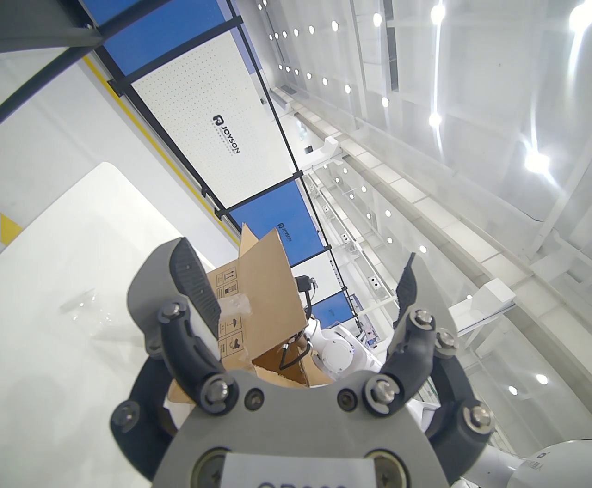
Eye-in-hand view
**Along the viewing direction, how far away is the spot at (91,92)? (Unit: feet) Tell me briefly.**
Maybe 4.7 ft.

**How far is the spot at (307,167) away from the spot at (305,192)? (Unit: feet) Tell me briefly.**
About 17.1 ft apart.

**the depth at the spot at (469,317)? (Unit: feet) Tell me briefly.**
I'd estimate 15.3 ft.

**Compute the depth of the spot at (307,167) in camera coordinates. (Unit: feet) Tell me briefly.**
Roughly 25.4 ft from the viewpoint.

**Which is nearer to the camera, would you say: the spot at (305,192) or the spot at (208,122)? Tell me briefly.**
I'd say the spot at (208,122).

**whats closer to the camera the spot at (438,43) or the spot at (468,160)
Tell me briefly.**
The spot at (438,43), by the look of it.

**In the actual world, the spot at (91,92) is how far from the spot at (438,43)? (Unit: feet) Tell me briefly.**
Somewhere around 17.9 ft.

